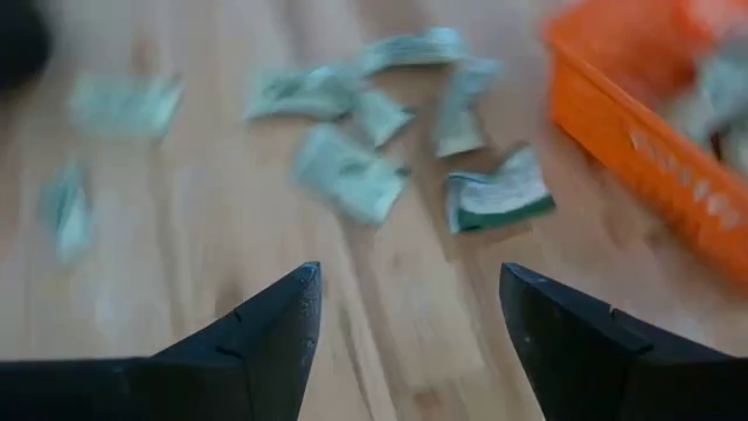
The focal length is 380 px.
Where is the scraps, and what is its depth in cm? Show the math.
Location: (350, 170)
Edge pixels: (301, 146), (393, 202)
Span in pixels = √((393 − 301)² + (202 − 146)²) = 108 px
Actual span ≈ 5.9 cm
Distance = focal length × actual span ÷ span in pixels = 380 × 5.9 ÷ 108 = 20.8 cm
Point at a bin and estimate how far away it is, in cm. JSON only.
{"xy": [655, 129], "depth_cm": 13.3}
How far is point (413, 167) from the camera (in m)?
0.199
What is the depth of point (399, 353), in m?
0.171
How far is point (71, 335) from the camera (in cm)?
19.7
